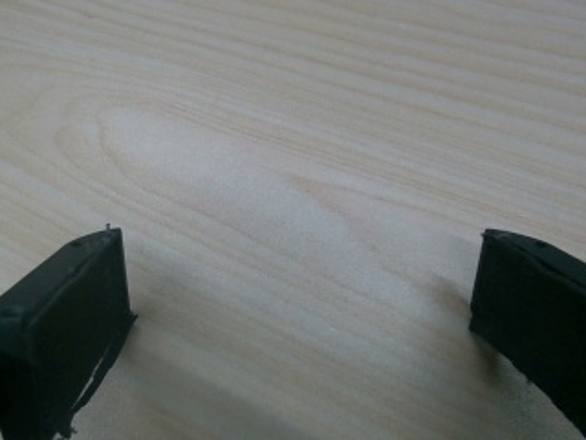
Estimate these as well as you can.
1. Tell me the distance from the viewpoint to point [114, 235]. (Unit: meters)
Around 0.080 meters.
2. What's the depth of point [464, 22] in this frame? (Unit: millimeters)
Close to 158 millimeters.
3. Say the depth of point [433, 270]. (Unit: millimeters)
108 millimeters, roughly.
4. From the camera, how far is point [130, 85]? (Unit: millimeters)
136 millimeters or so.
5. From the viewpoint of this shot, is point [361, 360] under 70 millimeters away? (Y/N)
N
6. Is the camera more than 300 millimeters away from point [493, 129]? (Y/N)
N
